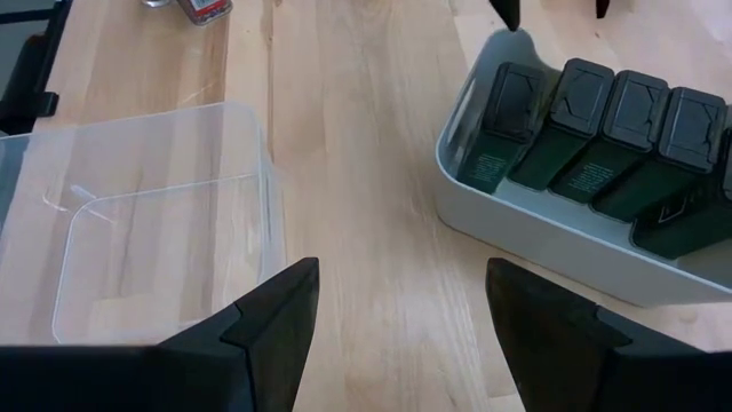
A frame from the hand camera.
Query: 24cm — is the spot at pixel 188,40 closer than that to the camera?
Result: nope
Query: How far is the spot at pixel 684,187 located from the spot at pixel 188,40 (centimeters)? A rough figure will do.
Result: 45cm
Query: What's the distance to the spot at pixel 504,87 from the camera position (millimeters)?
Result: 236mm
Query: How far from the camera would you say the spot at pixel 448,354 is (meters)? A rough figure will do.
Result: 0.25m
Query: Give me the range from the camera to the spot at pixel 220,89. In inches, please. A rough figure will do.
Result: 14in
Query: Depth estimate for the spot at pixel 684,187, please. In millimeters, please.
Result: 225mm
